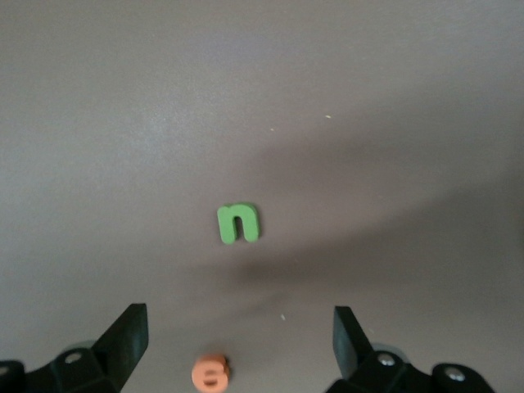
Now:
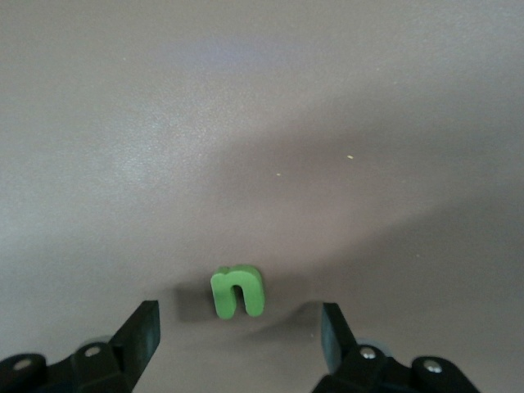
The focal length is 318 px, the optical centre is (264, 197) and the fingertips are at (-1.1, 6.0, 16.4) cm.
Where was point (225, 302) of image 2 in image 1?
[228, 230]
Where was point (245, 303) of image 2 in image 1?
[244, 230]
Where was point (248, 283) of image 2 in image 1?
[246, 215]
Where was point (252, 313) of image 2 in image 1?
[249, 238]
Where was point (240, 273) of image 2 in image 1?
[240, 206]
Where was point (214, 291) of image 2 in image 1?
[220, 221]
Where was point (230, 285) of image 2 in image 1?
[232, 216]
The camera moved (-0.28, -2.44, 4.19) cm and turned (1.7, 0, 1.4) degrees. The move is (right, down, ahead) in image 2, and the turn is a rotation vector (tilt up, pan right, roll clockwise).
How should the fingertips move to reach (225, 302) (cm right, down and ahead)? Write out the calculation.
In image 1: (228, 230)
Lens distortion: small
Corrected for the turn = (228, 230) rotated by (-1.7, 0, -1.4) degrees = (229, 240)
Disparity in y = 240 - 302 = -62 px
Pixels from centre = 240 - 197 = 43 px
Depth = (focal length * move down - pixels from centre * move ahead) / disparity = (318 * (-2.44) - 43 * 4.19) / (-62) = (-775.92 - 180.17) / (-62) = -956.09 / (-62) = 15.4 cm
Right of the camera = (x - centre x) * depth / focal length = (225 - 264) * 15.4 / 318 = -1.9 cm
Down from the camera = (y - centre y) * depth / focal length = (302 - 197) * 15.4 / 318 = 5.1 cm
From the fingertips = (right, down, depth) - fingertips = (-1.9, 5.1, 15.4) - (-1.1, 6.0, 16.4) = (-0.8, -0.9, -1.0) cm
Between the fingers? yes
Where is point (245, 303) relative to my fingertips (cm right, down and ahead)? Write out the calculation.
In image 1: (244, 230)
Lens distortion: small
Corrected for the turn = (244, 230) rotated by (-1.7, 0, -1.4) degrees = (245, 240)
Disparity in y = 240 - 303 = -63 px
Pixels from centre = 240 - 197 = 43 px
Depth = (focal length * move down - pixels from centre * move ahead) / disparity = (318 * (-2.44) - 43 * 4.19) / (-63) = (-775.92 - 180.17) / (-63) = -956.09 / (-63) = 15.2 cm
Right of the camera = (x - centre x) * depth / focal length = (245 - 264) * 15.2 / 318 = -0.9 cm
Down from the camera = (y - centre y) * depth / focal length = (303 - 197) * 15.2 / 318 = 5.1 cm
From the fingertips = (right, down, depth) - fingertips = (-0.9, 5.1, 15.2) - (-1.1, 6.0, 16.4) = (0.2, -0.9, -1.2) cm
Between the fingers? maybe
